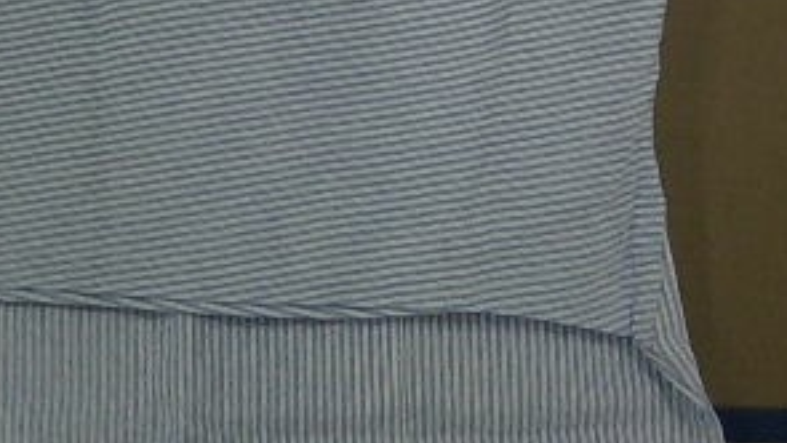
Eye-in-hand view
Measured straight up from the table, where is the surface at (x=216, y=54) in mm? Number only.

0

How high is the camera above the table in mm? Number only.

343

